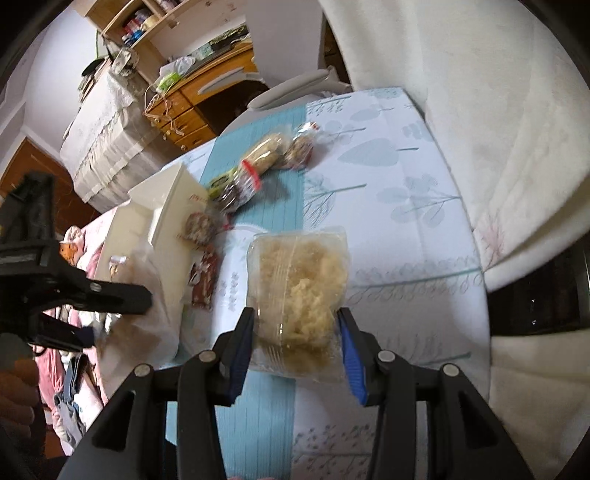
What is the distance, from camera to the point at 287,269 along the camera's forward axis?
119mm

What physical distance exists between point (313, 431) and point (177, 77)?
1571 mm

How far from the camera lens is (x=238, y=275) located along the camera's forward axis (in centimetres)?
29.5

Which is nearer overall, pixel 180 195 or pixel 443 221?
pixel 443 221

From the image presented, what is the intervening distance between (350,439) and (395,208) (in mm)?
264

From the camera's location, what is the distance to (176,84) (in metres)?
0.88

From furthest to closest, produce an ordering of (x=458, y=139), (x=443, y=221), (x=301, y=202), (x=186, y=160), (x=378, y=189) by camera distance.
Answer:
1. (x=186, y=160)
2. (x=301, y=202)
3. (x=378, y=189)
4. (x=443, y=221)
5. (x=458, y=139)

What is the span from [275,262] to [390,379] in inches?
3.34

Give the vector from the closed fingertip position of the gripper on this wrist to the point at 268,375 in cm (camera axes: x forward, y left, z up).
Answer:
(9.8, 3.2, -10.0)

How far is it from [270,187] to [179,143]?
4.472 ft

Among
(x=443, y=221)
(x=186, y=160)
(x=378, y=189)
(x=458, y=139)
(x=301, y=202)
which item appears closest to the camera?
(x=458, y=139)

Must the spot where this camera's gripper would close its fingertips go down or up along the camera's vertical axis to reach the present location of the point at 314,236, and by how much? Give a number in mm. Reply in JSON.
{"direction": "up", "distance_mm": 47}

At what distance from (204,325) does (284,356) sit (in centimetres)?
22.3

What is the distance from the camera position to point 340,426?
0.18 m

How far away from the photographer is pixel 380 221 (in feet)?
0.81

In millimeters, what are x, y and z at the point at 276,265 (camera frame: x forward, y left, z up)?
(123, 11, -6)

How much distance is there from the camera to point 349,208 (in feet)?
0.89

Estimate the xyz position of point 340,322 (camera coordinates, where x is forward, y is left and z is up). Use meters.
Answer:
(0.105, -0.021, -0.033)

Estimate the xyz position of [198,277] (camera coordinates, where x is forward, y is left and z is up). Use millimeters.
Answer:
(300, 139, -34)

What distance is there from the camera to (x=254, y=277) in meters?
0.12

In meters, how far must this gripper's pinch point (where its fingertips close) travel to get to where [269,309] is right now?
0.03

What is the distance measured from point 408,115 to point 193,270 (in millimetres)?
425

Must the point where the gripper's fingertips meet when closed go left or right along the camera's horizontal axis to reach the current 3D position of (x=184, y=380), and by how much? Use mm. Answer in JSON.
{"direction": "left", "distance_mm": 38}

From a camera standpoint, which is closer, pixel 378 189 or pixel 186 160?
pixel 378 189

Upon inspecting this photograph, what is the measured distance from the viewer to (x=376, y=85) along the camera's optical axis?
0.34 metres

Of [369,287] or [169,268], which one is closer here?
[369,287]

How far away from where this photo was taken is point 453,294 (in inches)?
7.40
